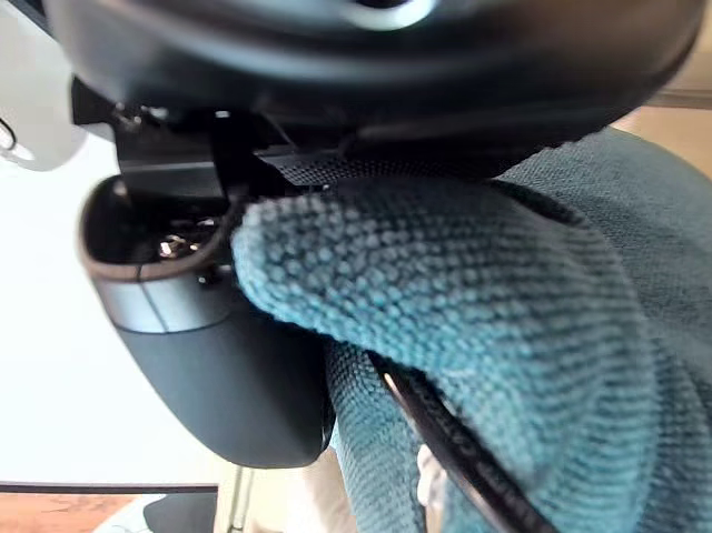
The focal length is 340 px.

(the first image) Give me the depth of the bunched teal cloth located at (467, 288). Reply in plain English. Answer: About 50 millimeters from the camera.
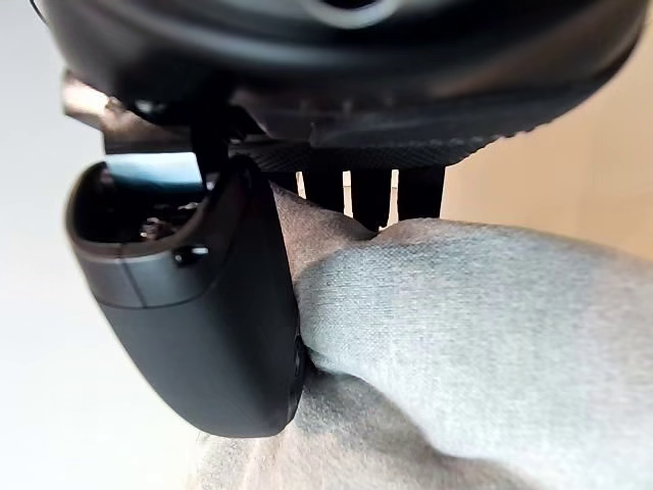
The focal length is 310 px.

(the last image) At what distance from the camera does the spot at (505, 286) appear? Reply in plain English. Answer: Roughly 73 millimeters from the viewpoint.
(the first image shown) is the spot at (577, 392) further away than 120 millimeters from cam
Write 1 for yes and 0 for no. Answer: 0
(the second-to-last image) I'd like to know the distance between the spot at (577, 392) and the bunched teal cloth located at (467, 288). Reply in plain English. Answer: They're about 24 millimeters apart.
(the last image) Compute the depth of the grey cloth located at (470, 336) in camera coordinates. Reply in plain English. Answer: 73 millimeters from the camera.
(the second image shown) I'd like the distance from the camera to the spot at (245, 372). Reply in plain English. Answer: 65 millimeters, roughly.
